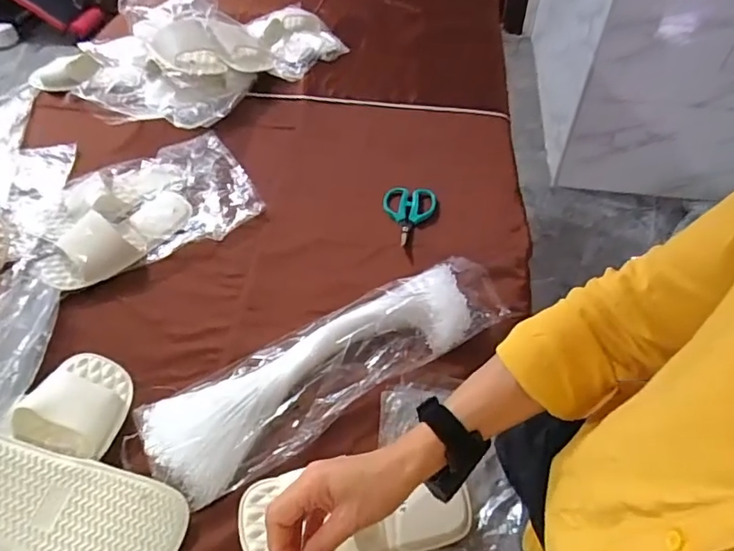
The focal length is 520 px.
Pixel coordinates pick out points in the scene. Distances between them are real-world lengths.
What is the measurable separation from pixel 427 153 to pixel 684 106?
3.744ft

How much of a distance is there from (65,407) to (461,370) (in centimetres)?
45.0

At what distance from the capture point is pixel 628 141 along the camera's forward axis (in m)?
1.818

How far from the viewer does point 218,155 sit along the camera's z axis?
92.3 cm

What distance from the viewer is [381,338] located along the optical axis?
25.82 inches

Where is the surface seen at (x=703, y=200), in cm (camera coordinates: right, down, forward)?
(123.6, -27.4, 189.9)

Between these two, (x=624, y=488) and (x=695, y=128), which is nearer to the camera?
(x=624, y=488)

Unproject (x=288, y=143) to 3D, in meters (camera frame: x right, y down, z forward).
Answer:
(-0.157, -0.266, 1.041)

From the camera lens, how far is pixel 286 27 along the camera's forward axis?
1.209m

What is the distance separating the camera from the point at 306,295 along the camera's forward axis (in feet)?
2.409

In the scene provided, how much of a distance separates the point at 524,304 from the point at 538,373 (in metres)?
0.333

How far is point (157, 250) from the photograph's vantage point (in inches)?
30.48

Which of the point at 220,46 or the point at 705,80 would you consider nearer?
the point at 220,46

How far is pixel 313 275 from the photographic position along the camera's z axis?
75.4 cm

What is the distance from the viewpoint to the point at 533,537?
0.449 metres

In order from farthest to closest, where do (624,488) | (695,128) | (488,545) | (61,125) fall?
(695,128) → (61,125) → (488,545) → (624,488)

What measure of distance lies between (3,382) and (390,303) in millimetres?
468

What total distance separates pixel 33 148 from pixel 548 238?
1.576 metres

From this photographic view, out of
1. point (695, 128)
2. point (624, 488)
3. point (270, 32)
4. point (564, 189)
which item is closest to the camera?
point (624, 488)

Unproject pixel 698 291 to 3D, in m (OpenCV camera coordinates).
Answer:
(0.213, 0.010, 0.331)

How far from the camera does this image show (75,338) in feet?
2.249

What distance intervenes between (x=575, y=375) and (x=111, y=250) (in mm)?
644

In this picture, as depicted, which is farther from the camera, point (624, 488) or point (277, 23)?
point (277, 23)
